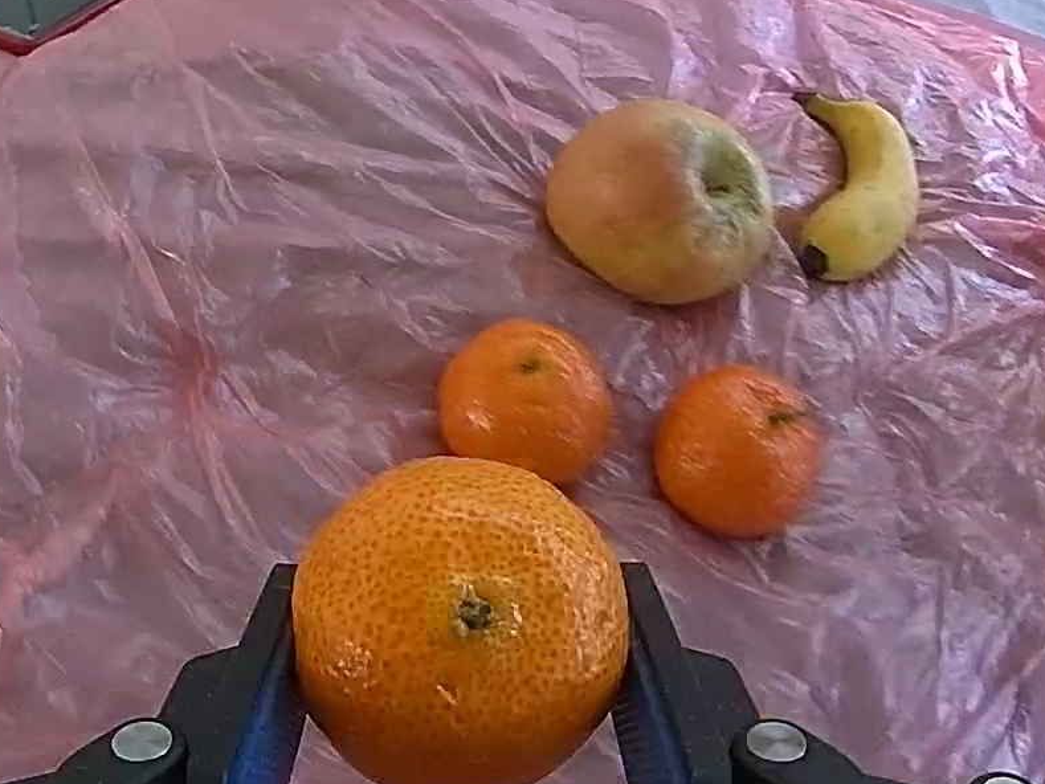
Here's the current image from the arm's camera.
* **the apple width, estimated:** 3 inches
* **the banana @ (870,215) vs the orange @ (458,604) nearer:** the orange
